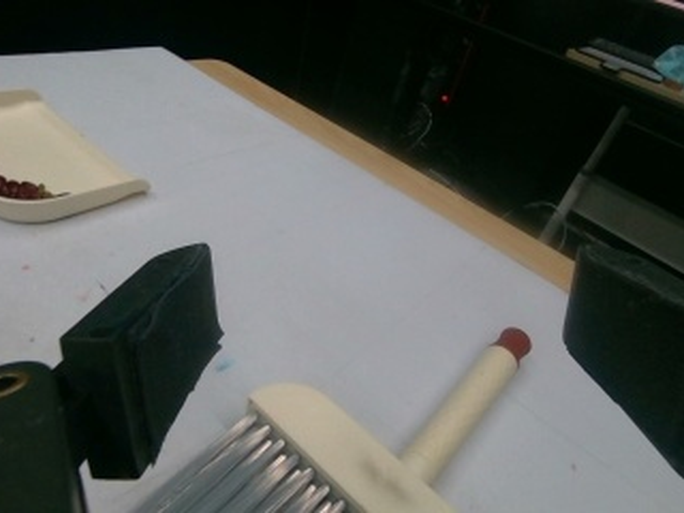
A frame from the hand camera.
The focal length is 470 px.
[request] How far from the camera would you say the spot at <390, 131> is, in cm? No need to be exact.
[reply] Maybe 182 centimetres.
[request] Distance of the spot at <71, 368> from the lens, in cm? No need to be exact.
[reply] It's roughly 6 centimetres from the lens.
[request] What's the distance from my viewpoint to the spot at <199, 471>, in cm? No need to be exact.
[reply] The camera is 20 centimetres from the spot at <199, 471>.
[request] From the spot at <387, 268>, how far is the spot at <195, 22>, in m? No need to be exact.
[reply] Around 1.38 metres.
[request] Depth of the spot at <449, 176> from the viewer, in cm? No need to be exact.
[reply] It's about 207 centimetres away.
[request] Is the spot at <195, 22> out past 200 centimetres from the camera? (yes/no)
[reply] no
